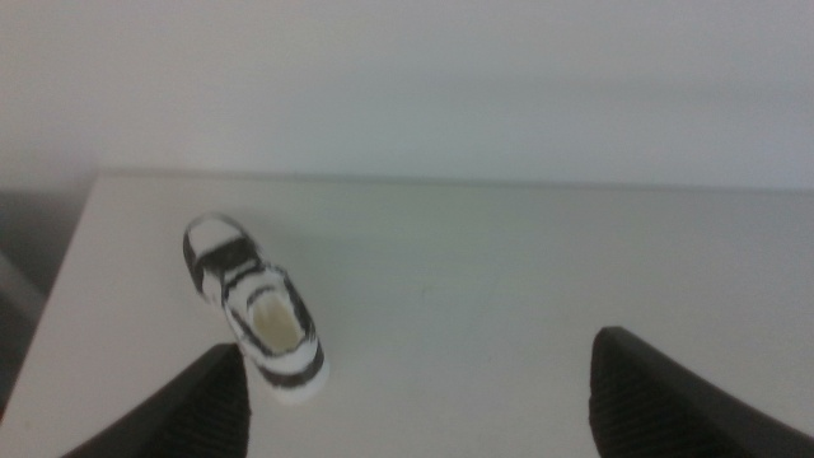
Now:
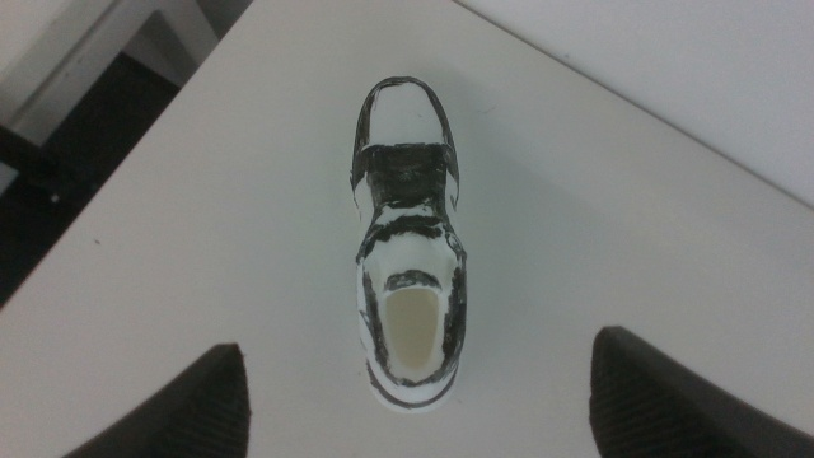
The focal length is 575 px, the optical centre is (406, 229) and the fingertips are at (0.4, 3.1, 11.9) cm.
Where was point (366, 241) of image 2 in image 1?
[224, 295]
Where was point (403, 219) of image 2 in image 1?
[239, 273]
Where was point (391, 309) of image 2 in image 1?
[257, 321]
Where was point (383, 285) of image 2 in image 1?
[246, 310]
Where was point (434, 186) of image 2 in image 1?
[249, 253]
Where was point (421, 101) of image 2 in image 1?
[219, 224]
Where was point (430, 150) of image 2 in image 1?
[238, 241]
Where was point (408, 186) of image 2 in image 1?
[234, 260]
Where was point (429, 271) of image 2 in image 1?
[267, 284]
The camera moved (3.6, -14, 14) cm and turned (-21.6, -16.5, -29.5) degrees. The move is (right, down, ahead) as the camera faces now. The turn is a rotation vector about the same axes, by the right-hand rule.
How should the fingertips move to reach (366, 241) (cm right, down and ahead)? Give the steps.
In image 1: (224, 295)
Lens distortion: small
With the camera's turn undone = (224, 295) rotated by (21.6, 16.5, 29.5) degrees = (433, 27)
Disparity in y = 27 - 241 = -214 px
Pixels from centre = 27 - 229 = -202 px
Depth = (focal length * move down - pixels from centre * move ahead) / disparity = (575 * (-14) - (-202) * 14) / (-214) = (-8050 - (-2828)) / (-214) = -5222 / (-214) = 24.4 cm
Right of the camera = (x - centre x) * depth / focal length = (366 - 406) * 24.4 / 575 = -1.7 cm
Down from the camera = (y - centre y) * depth / focal length = (241 - 229) * 24.4 / 575 = 0.5 cm
From the fingertips = (right, down, depth) - fingertips = (-1.7, 0.5, 24.4) - (0.4, 3.1, 11.9) = (-2.1, -2.6, 12.5) cm
If I closed now, would that point be between the fingertips? no
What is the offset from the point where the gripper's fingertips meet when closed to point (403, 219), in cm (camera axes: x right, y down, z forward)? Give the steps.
In image 1: (239, 273)
Lens distortion: small
With the camera's turn undone = (239, 273) rotated by (21.6, 16.5, 29.5) degrees = (456, 12)
Disparity in y = 12 - 219 = -207 px
Pixels from centre = 12 - 229 = -217 px
Depth = (focal length * move down - pixels from centre * move ahead) / disparity = (575 * (-14) - (-217) * 14) / (-207) = (-8050 - (-3038)) / (-207) = -5012 / (-207) = 24.2 cm
Right of the camera = (x - centre x) * depth / focal length = (403 - 406) * 24.2 / 575 = -0.1 cm
Down from the camera = (y - centre y) * depth / focal length = (219 - 229) * 24.2 / 575 = -0.4 cm
From the fingertips = (right, down, depth) - fingertips = (-0.1, -0.4, 24.2) - (0.4, 3.1, 11.9) = (-0.5, -3.5, 12.3) cm
If I closed now, would that point be between the fingertips? no
